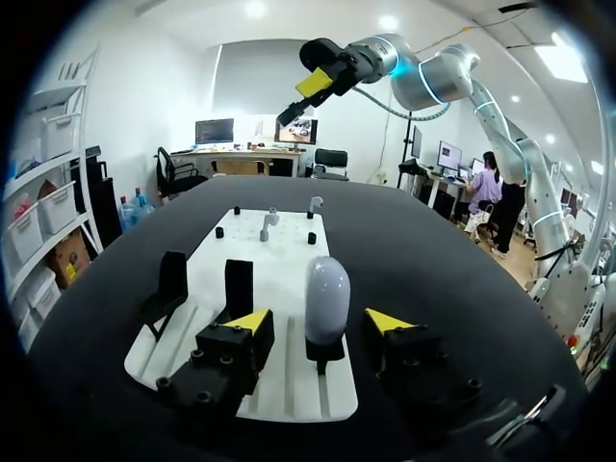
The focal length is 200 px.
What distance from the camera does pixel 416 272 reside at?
8.92 inches

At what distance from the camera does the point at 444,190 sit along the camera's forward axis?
264.2 cm

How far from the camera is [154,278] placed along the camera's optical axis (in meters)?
0.162

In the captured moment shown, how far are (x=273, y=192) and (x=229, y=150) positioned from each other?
6.711 ft

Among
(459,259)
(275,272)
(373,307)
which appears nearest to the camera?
(373,307)

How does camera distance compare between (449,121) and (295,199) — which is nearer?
(295,199)

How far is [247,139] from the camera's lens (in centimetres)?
253.0

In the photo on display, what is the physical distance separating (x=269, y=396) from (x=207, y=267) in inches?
5.68

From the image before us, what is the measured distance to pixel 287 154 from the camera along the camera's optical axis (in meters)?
2.080

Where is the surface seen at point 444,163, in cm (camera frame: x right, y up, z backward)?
(170.7, 96.7, -222.6)

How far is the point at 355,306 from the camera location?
6.79 inches

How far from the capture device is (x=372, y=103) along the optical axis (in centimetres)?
238.7

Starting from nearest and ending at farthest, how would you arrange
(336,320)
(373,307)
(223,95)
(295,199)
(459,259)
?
(336,320), (373,307), (459,259), (295,199), (223,95)

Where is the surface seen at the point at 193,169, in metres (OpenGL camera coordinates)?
(-1.589, 0.837, -2.167)

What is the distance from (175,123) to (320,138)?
6.801ft

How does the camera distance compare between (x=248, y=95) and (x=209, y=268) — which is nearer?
(x=209, y=268)

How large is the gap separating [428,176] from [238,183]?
7.369 ft

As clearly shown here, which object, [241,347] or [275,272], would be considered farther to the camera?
[275,272]

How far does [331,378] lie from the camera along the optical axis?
0.339 feet

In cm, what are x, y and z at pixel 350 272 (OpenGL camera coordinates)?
(3.7, -4.2, -21.8)

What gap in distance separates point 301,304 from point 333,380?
71 mm

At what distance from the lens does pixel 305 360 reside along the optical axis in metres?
0.115

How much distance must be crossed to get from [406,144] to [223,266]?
2.578 m
